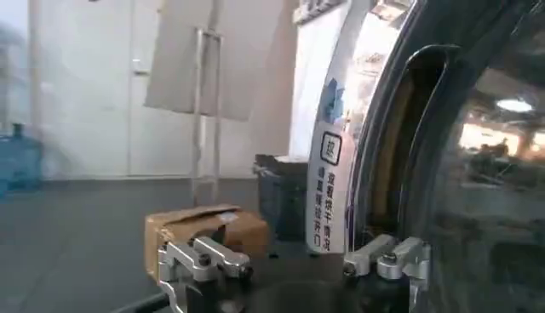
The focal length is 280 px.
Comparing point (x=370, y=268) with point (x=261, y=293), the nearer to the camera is point (x=261, y=293).
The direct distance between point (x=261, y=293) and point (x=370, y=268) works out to 0.06 m.
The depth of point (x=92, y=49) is 2.43 m.
